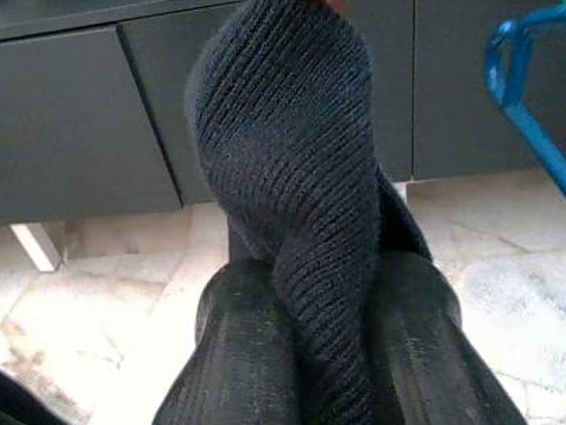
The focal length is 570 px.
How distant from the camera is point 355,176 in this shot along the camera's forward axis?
77mm

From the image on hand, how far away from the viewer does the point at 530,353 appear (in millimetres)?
857

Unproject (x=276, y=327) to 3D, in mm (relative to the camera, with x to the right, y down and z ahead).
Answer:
(-1, 14, 69)

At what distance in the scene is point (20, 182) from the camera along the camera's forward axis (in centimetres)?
92.1

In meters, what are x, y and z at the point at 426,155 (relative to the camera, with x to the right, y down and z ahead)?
(0.211, -0.082, 0.833)

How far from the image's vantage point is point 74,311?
1.078 metres

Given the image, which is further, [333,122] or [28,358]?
[28,358]

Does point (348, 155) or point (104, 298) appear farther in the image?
point (104, 298)

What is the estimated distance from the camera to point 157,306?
41.52 inches

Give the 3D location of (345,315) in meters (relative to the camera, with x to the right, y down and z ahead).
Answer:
(0.008, 0.013, 0.072)

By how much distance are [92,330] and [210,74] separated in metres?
1.043

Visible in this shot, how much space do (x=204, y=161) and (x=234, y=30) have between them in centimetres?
1.8

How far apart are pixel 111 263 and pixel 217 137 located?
3.748ft

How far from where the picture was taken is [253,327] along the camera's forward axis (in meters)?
0.068

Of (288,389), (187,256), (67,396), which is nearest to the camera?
(288,389)

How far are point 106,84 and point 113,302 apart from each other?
46.4 centimetres

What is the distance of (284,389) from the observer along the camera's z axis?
6.1cm

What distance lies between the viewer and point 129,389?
3.054ft

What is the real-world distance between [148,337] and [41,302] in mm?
266

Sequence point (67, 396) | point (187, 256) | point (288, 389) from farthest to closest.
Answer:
point (187, 256), point (67, 396), point (288, 389)

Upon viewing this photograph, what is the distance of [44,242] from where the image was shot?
1129 millimetres

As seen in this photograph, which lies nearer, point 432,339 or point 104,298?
point 432,339

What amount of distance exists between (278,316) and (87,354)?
1017mm
